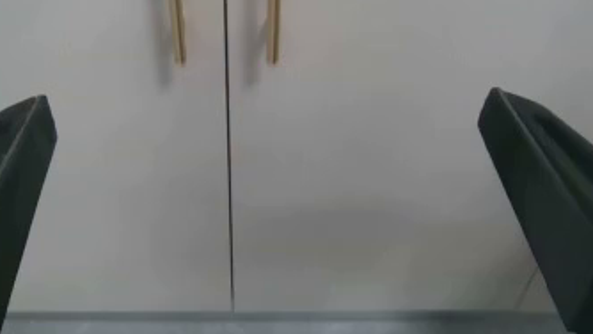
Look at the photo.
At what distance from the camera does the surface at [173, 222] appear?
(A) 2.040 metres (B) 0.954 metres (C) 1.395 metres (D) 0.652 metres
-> D
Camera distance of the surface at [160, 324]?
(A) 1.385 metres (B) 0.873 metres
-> B
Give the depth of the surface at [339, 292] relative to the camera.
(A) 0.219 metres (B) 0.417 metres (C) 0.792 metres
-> C
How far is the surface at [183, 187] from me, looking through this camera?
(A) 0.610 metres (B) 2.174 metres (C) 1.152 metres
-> A
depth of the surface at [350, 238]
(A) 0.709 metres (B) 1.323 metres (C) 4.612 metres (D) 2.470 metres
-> A
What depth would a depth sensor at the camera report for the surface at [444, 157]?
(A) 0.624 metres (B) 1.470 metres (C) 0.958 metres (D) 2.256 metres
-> A
